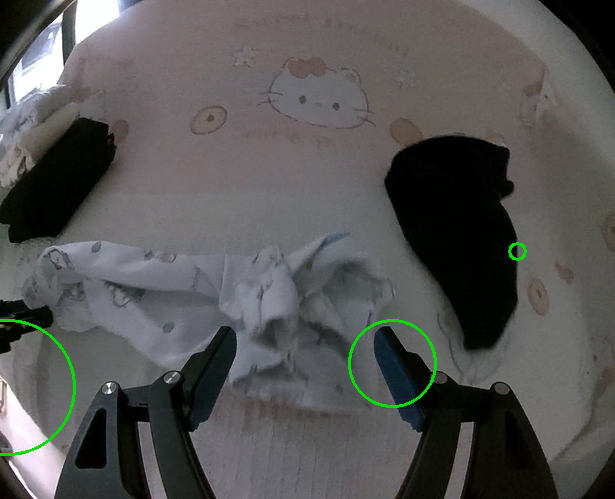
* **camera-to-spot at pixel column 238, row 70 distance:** 31.5 centimeters
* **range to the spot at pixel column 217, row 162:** 32.0 centimeters
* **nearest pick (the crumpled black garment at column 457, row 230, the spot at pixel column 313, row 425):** the spot at pixel column 313, row 425
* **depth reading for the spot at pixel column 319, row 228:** 26.8 centimeters
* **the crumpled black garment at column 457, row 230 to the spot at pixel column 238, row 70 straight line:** 44.1 centimeters
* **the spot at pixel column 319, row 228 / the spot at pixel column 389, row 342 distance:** 18.8 centimeters
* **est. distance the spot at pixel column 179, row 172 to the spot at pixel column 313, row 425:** 36.6 centimeters
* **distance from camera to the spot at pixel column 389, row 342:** 9.6 centimeters
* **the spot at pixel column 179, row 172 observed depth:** 30.8 centimeters
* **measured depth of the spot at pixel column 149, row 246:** 24.4 centimeters
